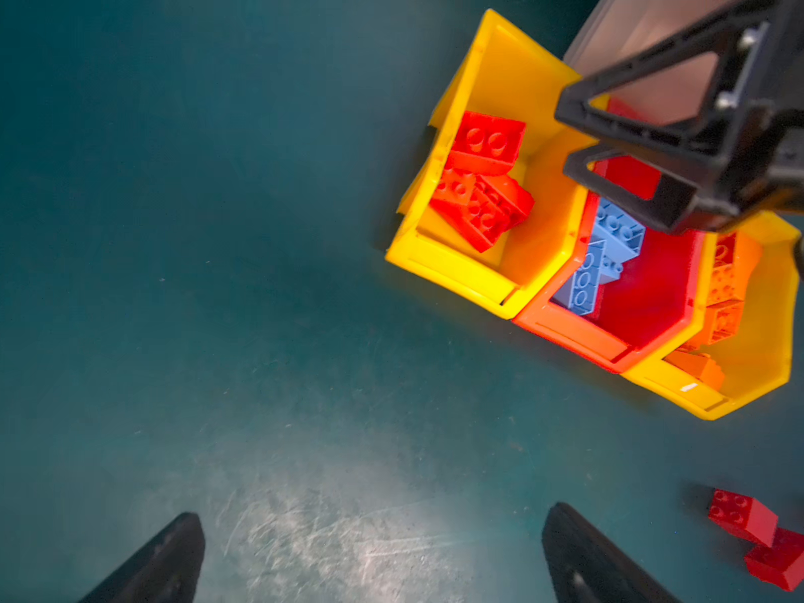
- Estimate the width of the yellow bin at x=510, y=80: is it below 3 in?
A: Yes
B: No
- B: No
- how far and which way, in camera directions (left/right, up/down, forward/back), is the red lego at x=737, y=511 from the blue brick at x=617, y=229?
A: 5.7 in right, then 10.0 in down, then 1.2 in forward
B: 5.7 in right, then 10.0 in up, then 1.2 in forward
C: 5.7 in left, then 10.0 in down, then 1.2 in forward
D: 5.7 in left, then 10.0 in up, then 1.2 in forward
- A: 5.7 in right, then 10.0 in down, then 1.2 in forward
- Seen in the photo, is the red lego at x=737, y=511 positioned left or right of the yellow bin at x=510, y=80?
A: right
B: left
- A: right
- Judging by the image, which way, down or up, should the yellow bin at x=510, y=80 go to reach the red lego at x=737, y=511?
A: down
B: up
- A: down
